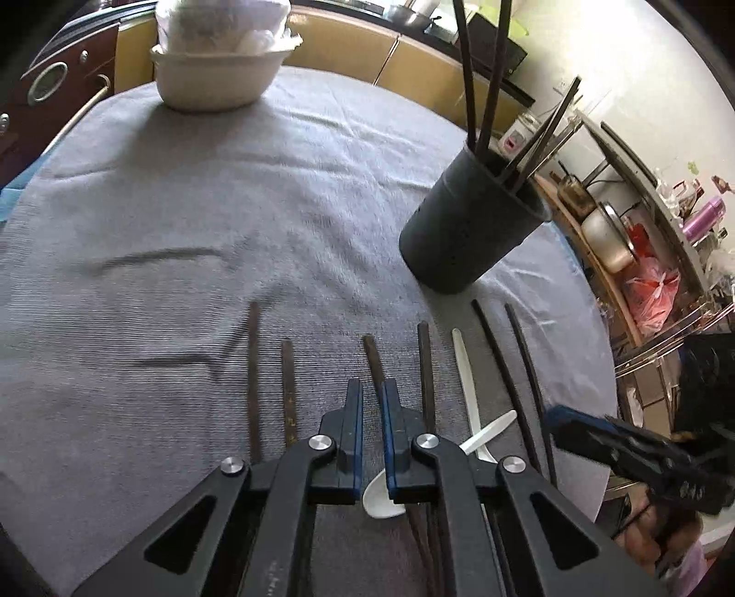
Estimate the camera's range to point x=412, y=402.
16.9 centimeters
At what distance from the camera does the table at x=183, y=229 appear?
15.6 centimeters
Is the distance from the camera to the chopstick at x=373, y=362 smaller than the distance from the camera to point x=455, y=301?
yep
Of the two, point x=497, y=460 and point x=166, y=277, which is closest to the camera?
point x=166, y=277
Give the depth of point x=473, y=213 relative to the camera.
16.0 centimeters
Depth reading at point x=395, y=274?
21.1 centimeters
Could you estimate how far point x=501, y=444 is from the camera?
18.0 centimeters
